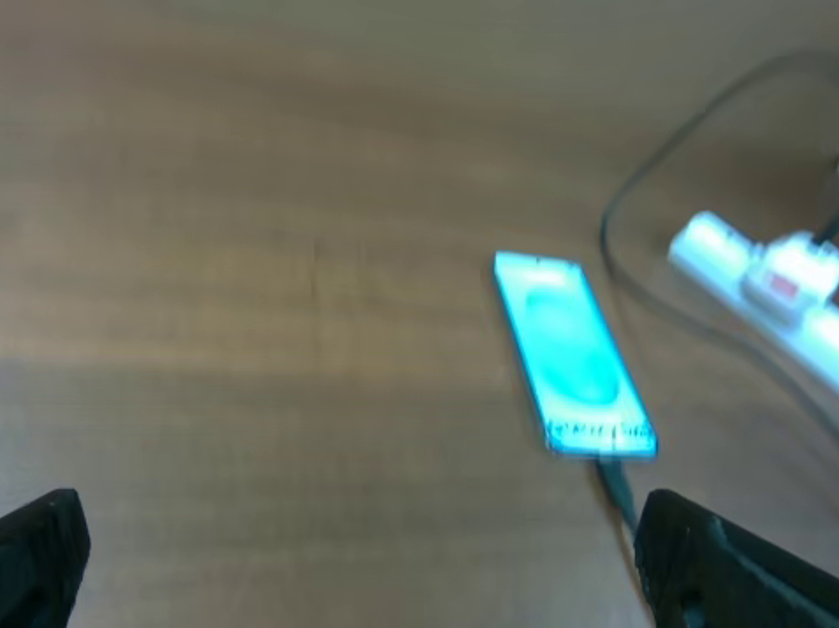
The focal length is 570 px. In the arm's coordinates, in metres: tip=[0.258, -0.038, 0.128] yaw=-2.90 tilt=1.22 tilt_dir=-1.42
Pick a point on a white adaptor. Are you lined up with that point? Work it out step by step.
White adaptor: at (776, 280)
Where the gripper would land if lowered straight down: below the image
Offset right in the image ~ 0.330 m
Offset up in the image ~ 0.260 m
Image right, in the arm's axes = (cos(yaw), sin(yaw)) = (cos(-2.90), sin(-2.90)) = (-0.971, -0.239)
Image up, in the arm's axes = (-sin(yaw), cos(yaw)) = (0.239, -0.971)
Move = offset right * image right + offset up * image up = 0.330 * (-0.971, -0.239) + 0.260 * (0.239, -0.971) = (-0.258, -0.331) m
Goal = tip + move = (0.258, -0.038) + (-0.258, -0.331) = (0.000, -0.369) m
Distance to move = sqrt((-0.258)**2 + (-0.331)**2) = 0.420 m
Lined up (within 0.02 m)? 0.420 >= 0.02, so no
